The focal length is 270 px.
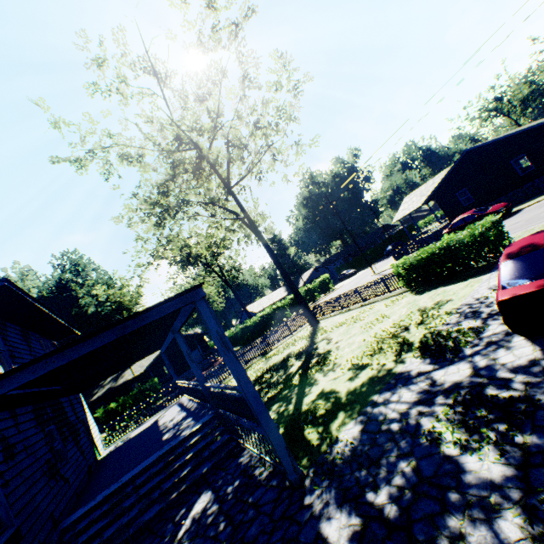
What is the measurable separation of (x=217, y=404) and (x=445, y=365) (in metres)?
7.05

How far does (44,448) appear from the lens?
28.4 ft

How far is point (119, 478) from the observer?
870 centimetres

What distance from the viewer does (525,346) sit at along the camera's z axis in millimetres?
5508

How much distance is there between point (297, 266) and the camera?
260 ft

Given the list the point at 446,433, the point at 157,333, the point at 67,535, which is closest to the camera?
the point at 446,433

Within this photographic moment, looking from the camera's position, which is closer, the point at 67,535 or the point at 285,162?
the point at 67,535

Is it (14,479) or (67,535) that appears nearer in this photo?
(14,479)

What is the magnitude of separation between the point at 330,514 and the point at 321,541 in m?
0.41

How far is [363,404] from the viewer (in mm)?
6863

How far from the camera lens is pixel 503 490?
3270 mm

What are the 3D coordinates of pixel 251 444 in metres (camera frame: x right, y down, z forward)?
(-0.59, 4.92, 7.74)

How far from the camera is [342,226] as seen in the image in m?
77.4

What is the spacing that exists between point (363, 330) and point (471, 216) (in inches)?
649

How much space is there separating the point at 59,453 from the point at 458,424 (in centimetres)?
1292

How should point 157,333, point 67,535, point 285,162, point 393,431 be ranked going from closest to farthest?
point 393,431 → point 67,535 → point 157,333 → point 285,162

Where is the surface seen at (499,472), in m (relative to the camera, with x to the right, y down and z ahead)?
(2.92, 2.57, 3.49)

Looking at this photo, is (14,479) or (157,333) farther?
(157,333)

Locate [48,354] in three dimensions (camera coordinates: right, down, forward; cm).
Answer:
(-364, 133, 442)

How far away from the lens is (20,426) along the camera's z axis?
7938mm

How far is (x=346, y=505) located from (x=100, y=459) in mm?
14363

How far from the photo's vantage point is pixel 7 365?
932cm

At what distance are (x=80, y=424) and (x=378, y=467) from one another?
581 inches
